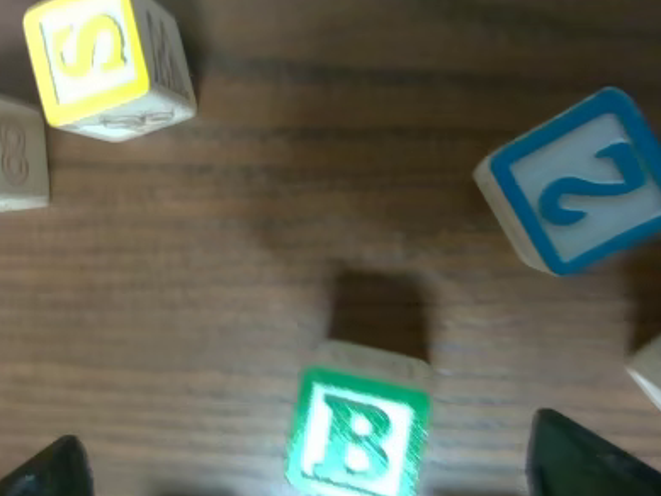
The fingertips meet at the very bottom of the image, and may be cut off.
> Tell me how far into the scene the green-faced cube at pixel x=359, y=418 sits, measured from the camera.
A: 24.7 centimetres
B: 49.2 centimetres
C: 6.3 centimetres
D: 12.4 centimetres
D: 12.4 centimetres
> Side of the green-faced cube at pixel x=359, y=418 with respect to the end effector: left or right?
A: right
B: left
A: right
